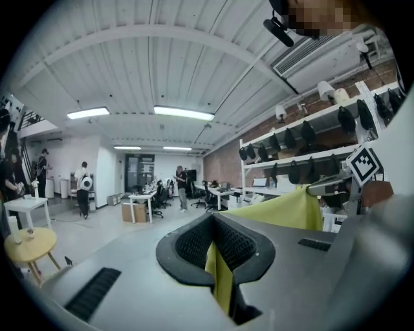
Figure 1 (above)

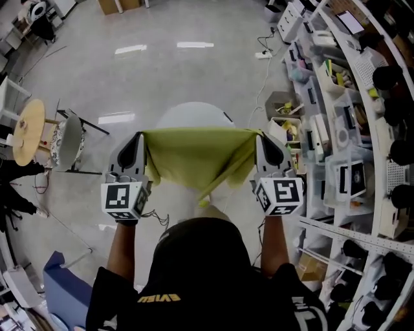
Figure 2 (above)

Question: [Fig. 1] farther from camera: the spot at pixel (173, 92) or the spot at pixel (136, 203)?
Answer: the spot at pixel (136, 203)

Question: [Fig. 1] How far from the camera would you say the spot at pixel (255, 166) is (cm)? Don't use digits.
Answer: one hundred fifty-six centimetres

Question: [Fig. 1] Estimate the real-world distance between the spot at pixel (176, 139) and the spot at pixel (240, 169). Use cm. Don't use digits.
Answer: two hundred eighty-eight centimetres

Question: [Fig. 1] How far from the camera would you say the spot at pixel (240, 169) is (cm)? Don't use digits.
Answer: two hundred eighty-seven centimetres

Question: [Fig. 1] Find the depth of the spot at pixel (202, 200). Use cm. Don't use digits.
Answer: four hundred thirty-seven centimetres

